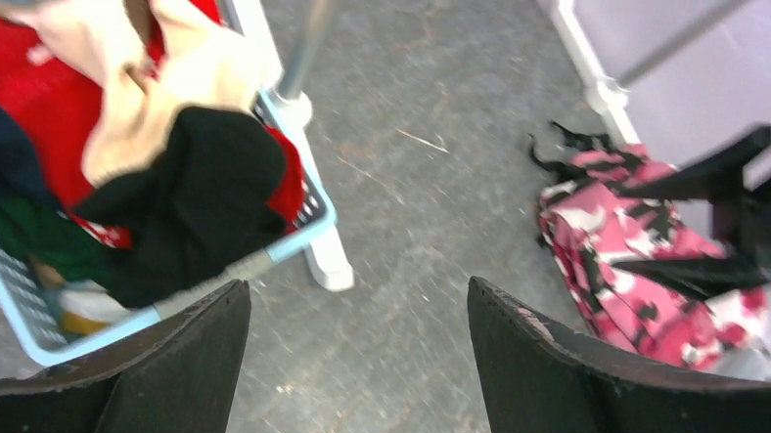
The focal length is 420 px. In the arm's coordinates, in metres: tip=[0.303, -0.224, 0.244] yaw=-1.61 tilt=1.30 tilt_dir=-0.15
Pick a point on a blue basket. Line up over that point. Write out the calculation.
Blue basket: at (52, 347)
Spot straight below the gripper: (252, 360)
Offset right in the image ≈ -0.124 m
Offset up in the image ≈ -0.006 m, after correcting for the viewing angle (in raw pixels, the point is above the landing spot)
Image right, in the arm's axes = (cos(yaw), sin(yaw)) = (cos(-1.61), sin(-1.61)) = (-0.039, -0.999)
Image up, in the arm's axes = (-sin(yaw), cos(yaw)) = (0.999, -0.039)
Move = offset right * image right + offset up * image up = -0.124 * (-0.039, -0.999) + (-0.006) * (0.999, -0.039) = (-0.001, 0.124) m
New position = tip + move = (0.303, -0.224) + (-0.001, 0.124) = (0.302, -0.100) m
Distance to move = sqrt((-0.001)^2 + 0.124^2) = 0.124 m
Lined up before moving (within 0.02 m)? 0.124 >= 0.02, so no
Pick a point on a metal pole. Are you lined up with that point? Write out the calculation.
Metal pole: at (296, 78)
Spot straight below the gripper: (252, 360)
Offset right in the image ≈ 0.003 m
Offset up in the image ≈ 0.227 m
Image right, in the arm's axes = (cos(yaw), sin(yaw)) = (cos(-1.61), sin(-1.61)) = (-0.039, -0.999)
Image up, in the arm's axes = (-sin(yaw), cos(yaw)) = (0.999, -0.039)
Move = offset right * image right + offset up * image up = 0.003 * (-0.039, -0.999) + 0.227 * (0.999, -0.039) = (0.227, -0.012) m
New position = tip + move = (0.303, -0.224) + (0.227, -0.012) = (0.530, -0.236) m
Distance to move = sqrt(0.227^2 + (-0.012)^2) = 0.227 m
Lined up (within 0.02 m)? 0.227 >= 0.02, so no
